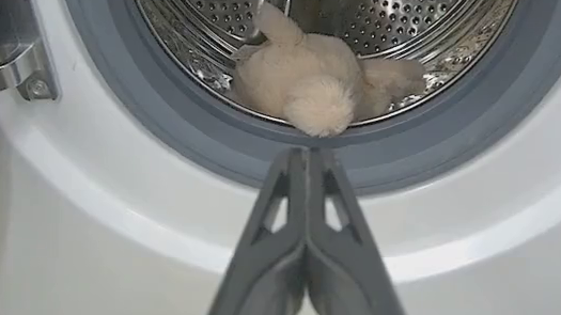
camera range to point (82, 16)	34 centimeters.
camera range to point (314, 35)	52 centimeters.
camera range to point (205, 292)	46 centimeters.
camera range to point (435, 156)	38 centimeters.
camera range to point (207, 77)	50 centimeters.
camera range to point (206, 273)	44 centimeters.
